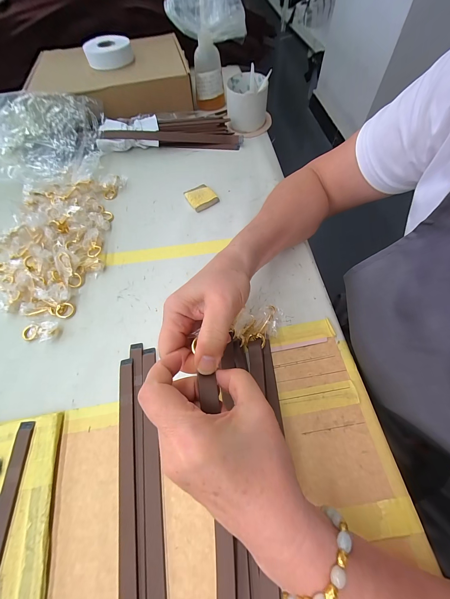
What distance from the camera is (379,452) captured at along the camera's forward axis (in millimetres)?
234

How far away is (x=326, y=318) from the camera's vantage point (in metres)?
0.30

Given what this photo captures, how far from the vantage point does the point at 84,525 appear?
0.23 m

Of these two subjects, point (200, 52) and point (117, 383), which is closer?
point (117, 383)

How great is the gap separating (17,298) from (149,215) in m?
0.23

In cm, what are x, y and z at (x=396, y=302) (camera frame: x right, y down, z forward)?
(17.2, 0.3, 24.5)

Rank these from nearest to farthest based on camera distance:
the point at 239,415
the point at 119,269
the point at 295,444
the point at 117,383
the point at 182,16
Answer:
the point at 239,415 → the point at 295,444 → the point at 117,383 → the point at 119,269 → the point at 182,16

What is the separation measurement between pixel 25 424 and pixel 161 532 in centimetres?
17.9

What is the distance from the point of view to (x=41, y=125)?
46.1cm

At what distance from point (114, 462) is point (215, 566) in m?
0.13

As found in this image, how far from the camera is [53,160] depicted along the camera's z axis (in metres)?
0.43

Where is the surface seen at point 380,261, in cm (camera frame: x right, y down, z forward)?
(16.1, -3.9, 25.3)

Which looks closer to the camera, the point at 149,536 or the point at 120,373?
the point at 149,536

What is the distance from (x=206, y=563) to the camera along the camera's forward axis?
209mm

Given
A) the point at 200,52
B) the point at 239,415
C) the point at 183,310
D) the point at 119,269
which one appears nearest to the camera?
the point at 239,415

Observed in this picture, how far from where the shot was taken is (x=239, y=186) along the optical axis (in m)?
0.44

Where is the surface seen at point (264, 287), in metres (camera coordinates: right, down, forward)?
(0.053, -0.016, 0.332)

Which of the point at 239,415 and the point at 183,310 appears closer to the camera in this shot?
the point at 239,415

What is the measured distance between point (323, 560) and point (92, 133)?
650mm

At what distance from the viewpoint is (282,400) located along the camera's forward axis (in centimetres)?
26.4

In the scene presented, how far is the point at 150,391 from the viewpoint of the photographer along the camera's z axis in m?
0.16

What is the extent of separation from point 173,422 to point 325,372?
0.629 ft

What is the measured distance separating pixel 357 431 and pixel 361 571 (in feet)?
0.39
